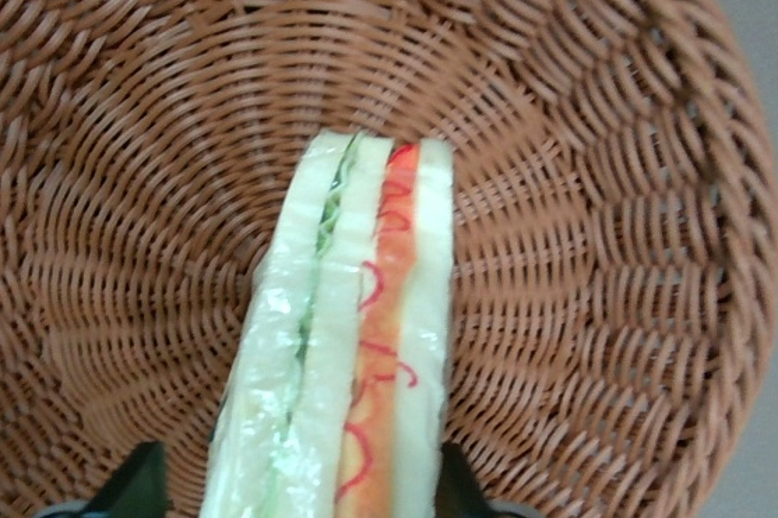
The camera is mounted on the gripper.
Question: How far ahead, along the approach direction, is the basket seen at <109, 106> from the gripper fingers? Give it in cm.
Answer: 5.4 centimetres

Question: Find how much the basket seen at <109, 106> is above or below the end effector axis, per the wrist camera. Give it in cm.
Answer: 11.1 centimetres up

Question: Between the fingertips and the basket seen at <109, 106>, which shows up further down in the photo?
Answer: the fingertips

